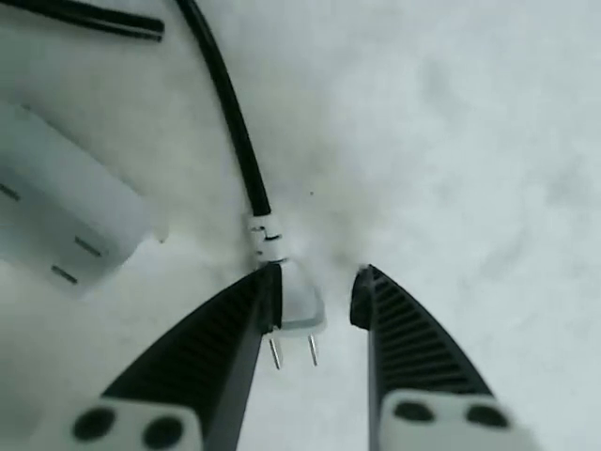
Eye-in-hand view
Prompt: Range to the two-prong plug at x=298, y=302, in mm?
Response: Depth: 140 mm.

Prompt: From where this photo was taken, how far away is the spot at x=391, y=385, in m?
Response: 0.09 m from the camera.

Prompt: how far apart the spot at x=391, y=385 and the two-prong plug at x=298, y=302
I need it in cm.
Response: It's about 6 cm.

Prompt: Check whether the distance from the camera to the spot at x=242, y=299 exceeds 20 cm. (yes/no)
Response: No.

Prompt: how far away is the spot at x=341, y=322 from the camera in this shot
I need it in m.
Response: Maybe 0.14 m.

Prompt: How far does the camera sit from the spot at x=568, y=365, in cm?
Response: 15 cm or so.

